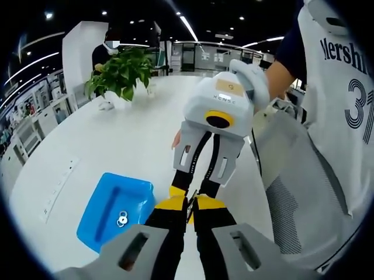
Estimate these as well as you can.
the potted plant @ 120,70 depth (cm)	42.6
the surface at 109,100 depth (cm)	58.8
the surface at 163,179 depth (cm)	28.1
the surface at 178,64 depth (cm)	578.7
